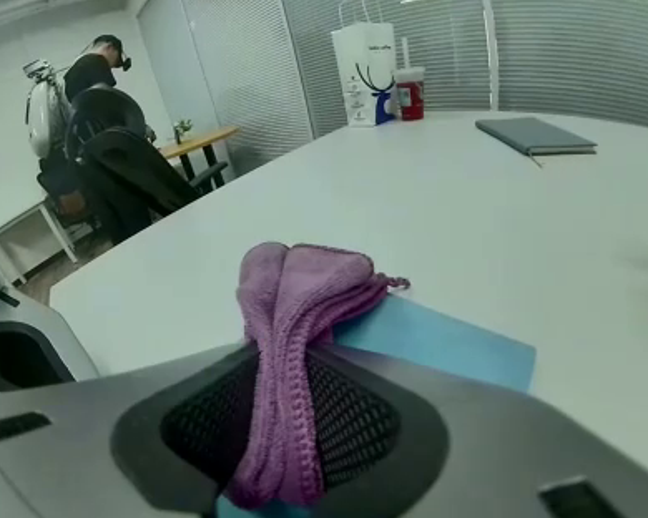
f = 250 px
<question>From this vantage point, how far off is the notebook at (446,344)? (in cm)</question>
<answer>Its depth is about 13.1 centimeters.</answer>
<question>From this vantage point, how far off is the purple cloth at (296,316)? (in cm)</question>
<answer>Its depth is about 10.8 centimeters.</answer>
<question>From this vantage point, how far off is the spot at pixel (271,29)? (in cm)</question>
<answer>Its depth is about 121.9 centimeters.</answer>
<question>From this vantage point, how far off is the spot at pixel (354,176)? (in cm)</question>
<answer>Its depth is about 36.0 centimeters.</answer>
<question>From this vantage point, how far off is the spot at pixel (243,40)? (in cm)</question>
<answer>Its depth is about 136.3 centimeters.</answer>
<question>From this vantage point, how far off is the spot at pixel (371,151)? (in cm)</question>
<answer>Its depth is about 45.0 centimeters.</answer>
